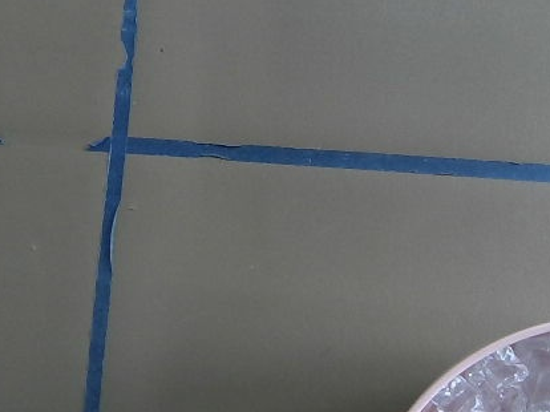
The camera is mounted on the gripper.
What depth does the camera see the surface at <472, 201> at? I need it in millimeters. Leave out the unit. 338
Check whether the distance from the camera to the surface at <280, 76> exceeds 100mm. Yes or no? yes
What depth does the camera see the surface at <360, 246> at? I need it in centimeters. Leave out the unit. 34.8
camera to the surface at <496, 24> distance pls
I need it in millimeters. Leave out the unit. 341
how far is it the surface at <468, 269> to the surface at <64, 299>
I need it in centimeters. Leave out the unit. 23.8
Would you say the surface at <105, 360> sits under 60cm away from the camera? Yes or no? yes
